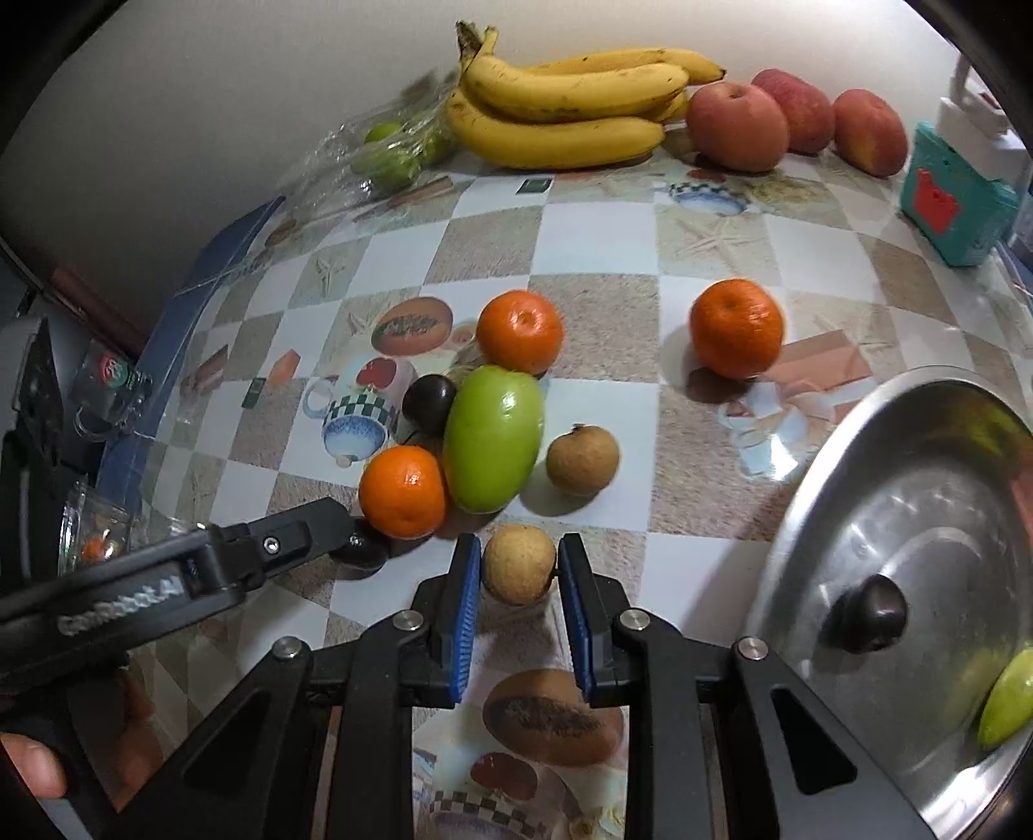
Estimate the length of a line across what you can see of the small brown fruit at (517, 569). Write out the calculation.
True size: about 2.5 cm
Edge pixels: (512, 605), (524, 525)
Size in the image = sqrt((524 - 512)^2 + (605 - 525)^2) = 81 px
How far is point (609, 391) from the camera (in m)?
0.163
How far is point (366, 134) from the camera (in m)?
0.315
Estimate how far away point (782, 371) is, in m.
0.142
